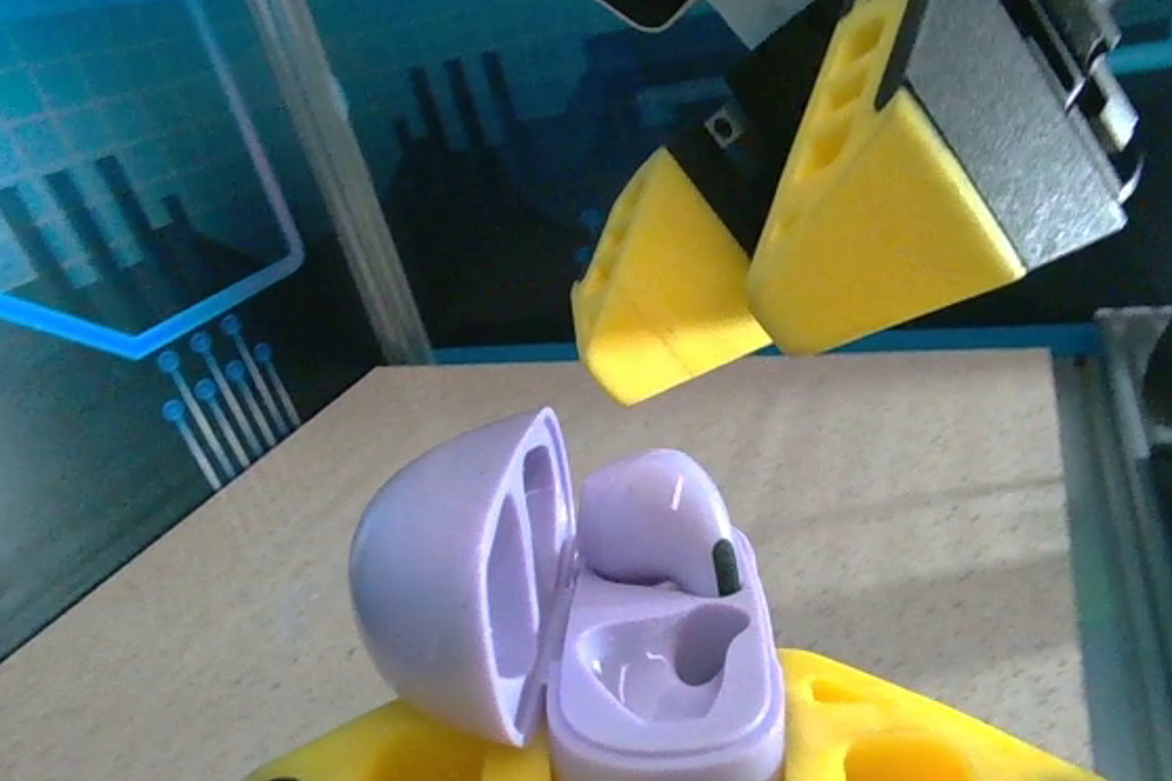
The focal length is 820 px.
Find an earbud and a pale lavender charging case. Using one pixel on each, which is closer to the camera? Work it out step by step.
Earbud: at (653, 523), depth: about 8.6 cm
Pale lavender charging case: at (485, 624), depth: about 6.1 cm
Depths: 6.1 < 8.6
Closer to the camera: pale lavender charging case
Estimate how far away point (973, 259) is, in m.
0.12
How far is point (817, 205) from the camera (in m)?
0.12
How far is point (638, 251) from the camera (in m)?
0.19
